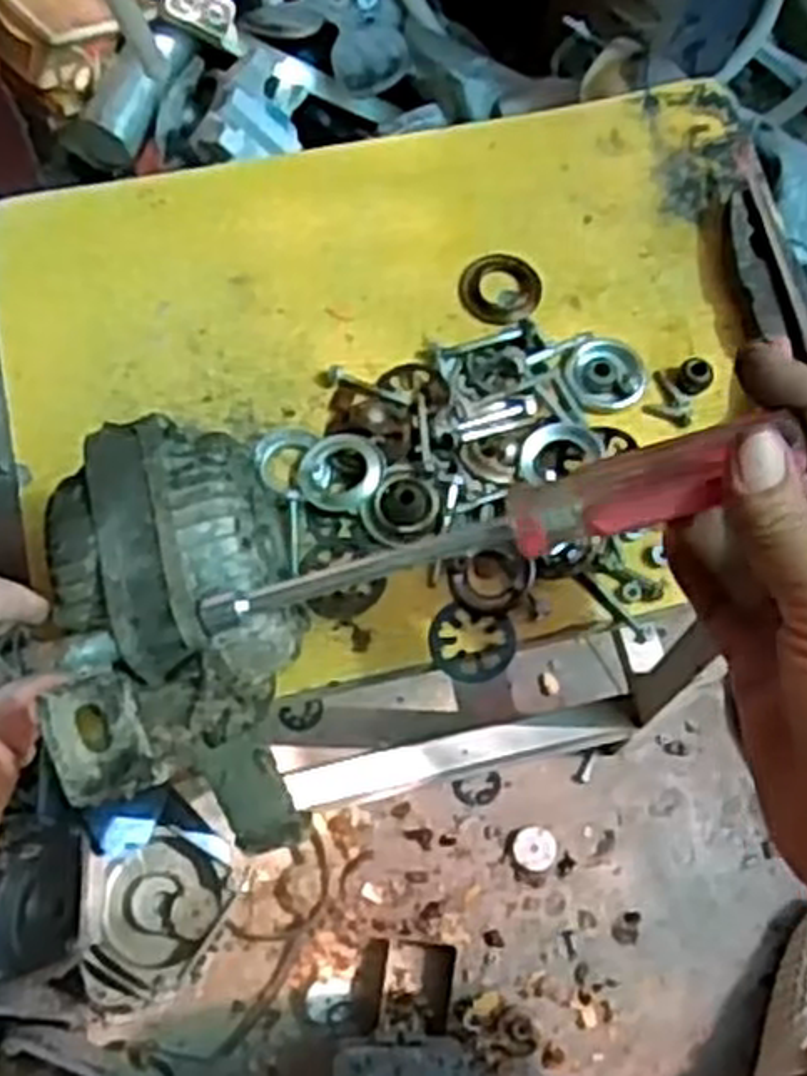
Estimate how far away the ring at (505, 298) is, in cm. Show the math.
Endpoints: (457, 289), (543, 289)
Physical size ≈ 3.6 cm
Apparent size = 543 − 457 = 86 px
Focal length ≈ 1190 px
Distance from the camera = focal length × physical size ÷ apparent size = 1190 × 3.6 ÷ 86 = 49.8 cm
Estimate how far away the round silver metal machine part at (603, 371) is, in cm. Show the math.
Endpoints: (562, 377), (646, 377)
Physical size ≈ 3.4 cm
Apparent size = 646 − 562 = 84 px
Distance from the camera = focal length × physical size ÷ apparent size = 1190 × 3.4 ÷ 84 = 48.2 cm
